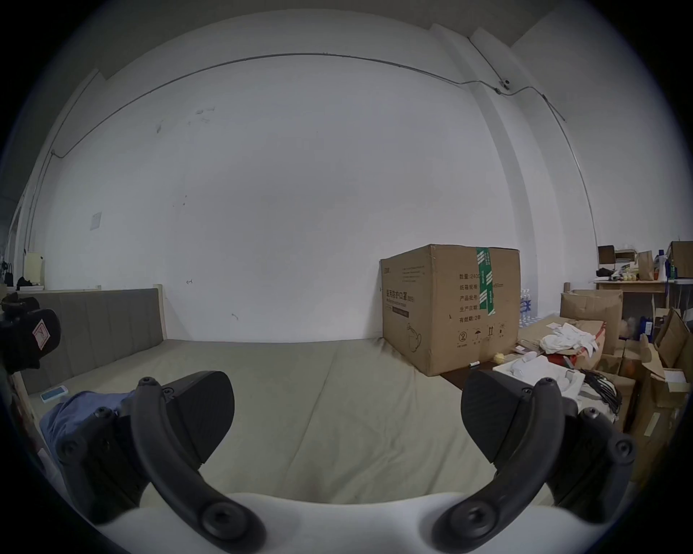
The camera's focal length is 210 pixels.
Estimate the distance from the camera to the spot at 341,113. (in m) Use a full sentence.

The camera's distance to the spot at 341,113 comes out to 1.259 m.

Estimate depth: the spot at 458,319. (in m) Use a full sentence.

Relative to the camera, the spot at 458,319 sits at a depth of 0.687 m.

nearer the camera? the spot at 335,378 or the spot at 400,181
Use a full sentence.

Of the two, the spot at 335,378 and the spot at 400,181, the one nearest the camera is the spot at 335,378.

what depth is the spot at 301,254 at
(in m) Use a full sentence.

The estimated depth of the spot at 301,254 from the camera is 1.208 m.

Could you estimate how far the spot at 247,177 is from the camera? (in m) Use a full sentence.

Seen from the camera, the spot at 247,177 lies at a depth of 1.158 m.

does the spot at 393,374 exceed 0.5 m in distance from the camera
Reply YES or NO.

YES

